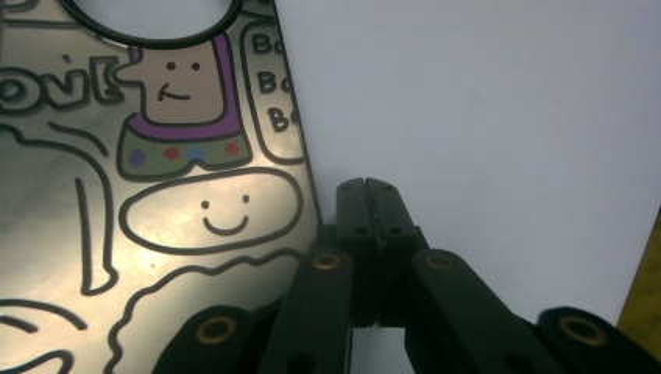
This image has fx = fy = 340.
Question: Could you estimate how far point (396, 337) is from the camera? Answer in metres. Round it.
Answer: ~0.11 metres

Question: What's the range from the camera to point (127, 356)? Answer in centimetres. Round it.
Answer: ~8 centimetres

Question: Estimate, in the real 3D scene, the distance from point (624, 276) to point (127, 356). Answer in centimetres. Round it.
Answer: ~19 centimetres

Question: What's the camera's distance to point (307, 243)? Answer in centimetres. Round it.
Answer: ~9 centimetres

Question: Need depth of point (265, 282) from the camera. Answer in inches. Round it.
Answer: ~4 inches

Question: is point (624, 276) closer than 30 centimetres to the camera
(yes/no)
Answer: yes

